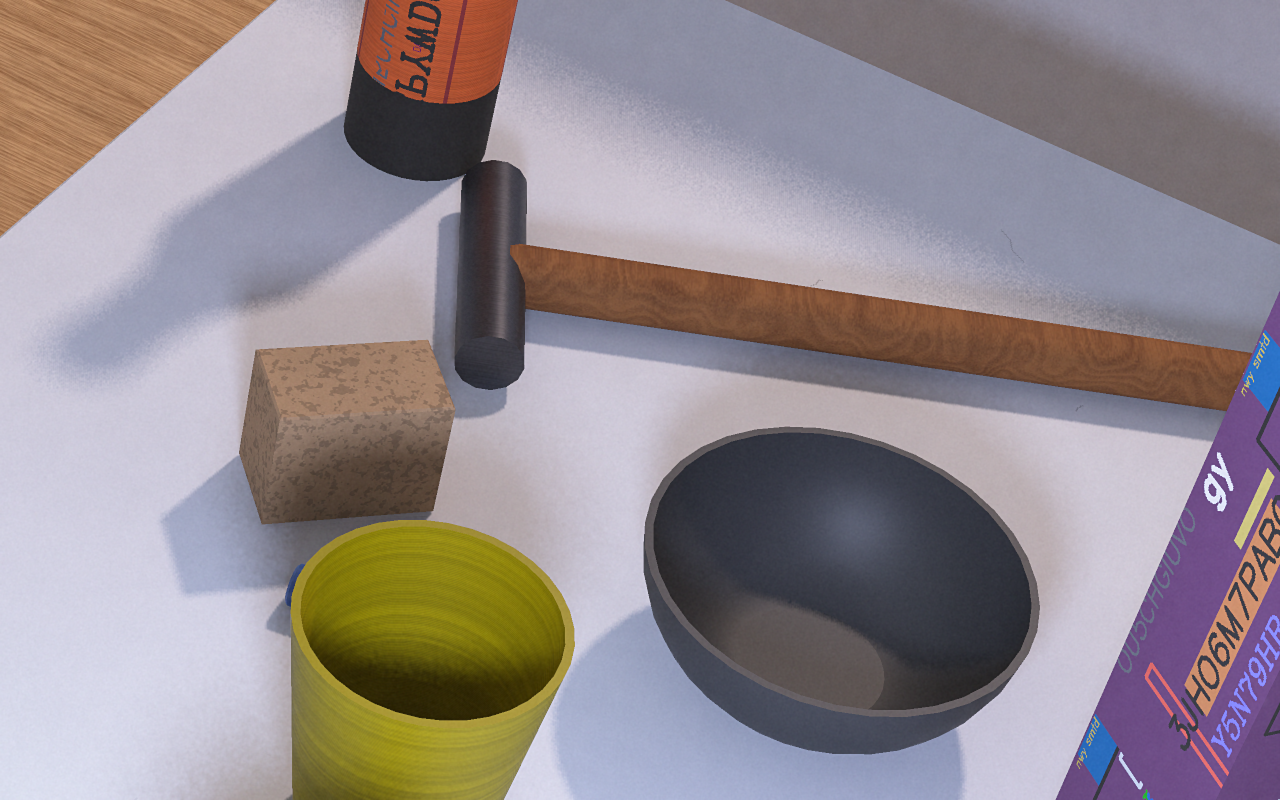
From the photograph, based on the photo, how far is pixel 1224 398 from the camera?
4.076 ft

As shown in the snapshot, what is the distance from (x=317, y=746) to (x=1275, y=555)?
0.293 m

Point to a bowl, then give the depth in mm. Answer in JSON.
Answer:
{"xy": [836, 589], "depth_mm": 1123}

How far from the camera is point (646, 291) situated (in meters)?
1.205

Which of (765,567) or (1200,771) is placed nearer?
(1200,771)

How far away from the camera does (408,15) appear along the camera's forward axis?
1.214m

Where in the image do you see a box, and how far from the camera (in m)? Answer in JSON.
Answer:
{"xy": [345, 431], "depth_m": 1.076}

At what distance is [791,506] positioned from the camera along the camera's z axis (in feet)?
3.681

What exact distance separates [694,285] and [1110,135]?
51.3 cm

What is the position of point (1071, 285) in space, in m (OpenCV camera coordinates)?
(0.182, -0.048, 1.301)

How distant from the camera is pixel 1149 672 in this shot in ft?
3.107

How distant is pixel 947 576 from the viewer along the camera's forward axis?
111.1cm

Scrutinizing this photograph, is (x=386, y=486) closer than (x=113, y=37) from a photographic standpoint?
Yes

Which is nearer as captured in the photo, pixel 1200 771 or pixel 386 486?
pixel 1200 771

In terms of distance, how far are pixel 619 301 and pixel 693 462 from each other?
0.134 m

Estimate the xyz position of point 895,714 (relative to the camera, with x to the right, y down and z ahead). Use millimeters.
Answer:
(84, 103, 1014)

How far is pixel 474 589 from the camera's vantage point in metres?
0.982

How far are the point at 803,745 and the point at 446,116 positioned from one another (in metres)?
0.338

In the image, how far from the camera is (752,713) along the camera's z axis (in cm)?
102.6
